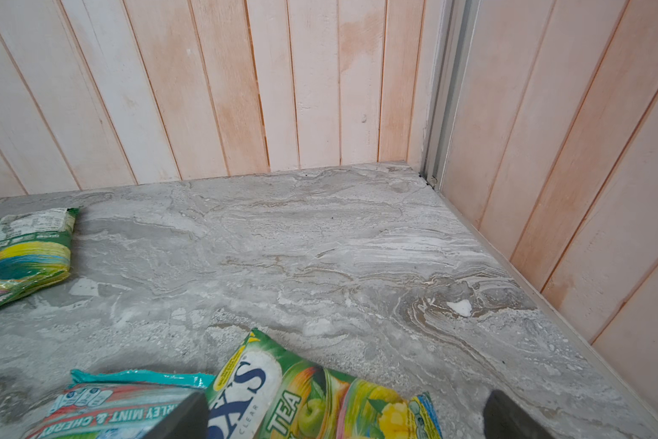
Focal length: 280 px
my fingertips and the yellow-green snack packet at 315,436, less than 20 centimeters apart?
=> Yes
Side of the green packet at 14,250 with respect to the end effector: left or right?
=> Going by the photo, left.
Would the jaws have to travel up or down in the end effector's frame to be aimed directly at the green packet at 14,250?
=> You'd move down.
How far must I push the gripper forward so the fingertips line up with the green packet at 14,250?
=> 19.0 centimeters forward.
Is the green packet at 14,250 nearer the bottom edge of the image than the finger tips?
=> No.
